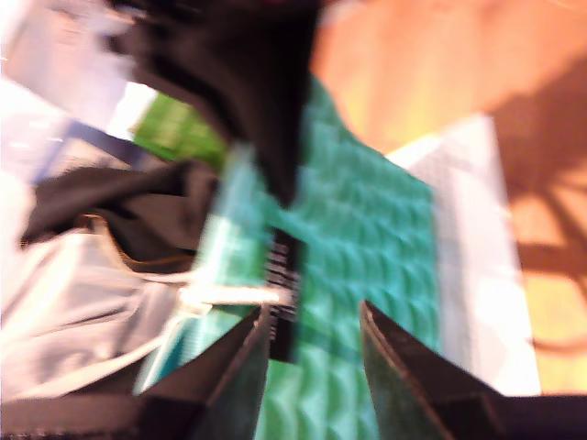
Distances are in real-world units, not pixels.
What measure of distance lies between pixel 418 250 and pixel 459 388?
0.161 metres

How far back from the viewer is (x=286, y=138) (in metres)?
0.169

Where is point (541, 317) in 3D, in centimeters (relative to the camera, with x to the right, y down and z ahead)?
(11.4, 4.4, 19.6)

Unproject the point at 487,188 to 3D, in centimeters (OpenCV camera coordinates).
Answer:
(11.1, -2.2, 24.7)

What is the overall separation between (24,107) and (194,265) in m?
0.285

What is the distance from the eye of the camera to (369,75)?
39.3cm

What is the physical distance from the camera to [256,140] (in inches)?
6.42

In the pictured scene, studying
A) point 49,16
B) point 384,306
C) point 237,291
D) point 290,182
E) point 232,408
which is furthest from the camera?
point 49,16

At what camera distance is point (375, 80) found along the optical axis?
38.2 centimetres

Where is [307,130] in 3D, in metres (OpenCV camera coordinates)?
(0.004, -0.044, 0.195)

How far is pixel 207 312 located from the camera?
153mm

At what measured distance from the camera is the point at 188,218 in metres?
0.414

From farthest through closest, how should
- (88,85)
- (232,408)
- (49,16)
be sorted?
(88,85), (49,16), (232,408)

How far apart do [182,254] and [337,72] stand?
25.0 cm

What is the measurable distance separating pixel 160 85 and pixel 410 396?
0.477 feet

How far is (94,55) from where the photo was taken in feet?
1.407

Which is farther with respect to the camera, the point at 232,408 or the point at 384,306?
the point at 384,306

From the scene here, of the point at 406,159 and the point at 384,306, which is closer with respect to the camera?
the point at 384,306

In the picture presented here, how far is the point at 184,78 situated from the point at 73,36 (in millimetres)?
330

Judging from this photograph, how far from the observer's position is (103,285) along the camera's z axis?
1.344 feet

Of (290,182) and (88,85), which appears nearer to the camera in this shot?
(290,182)

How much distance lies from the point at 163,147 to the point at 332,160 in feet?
0.998

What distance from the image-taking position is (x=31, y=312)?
15.74 inches
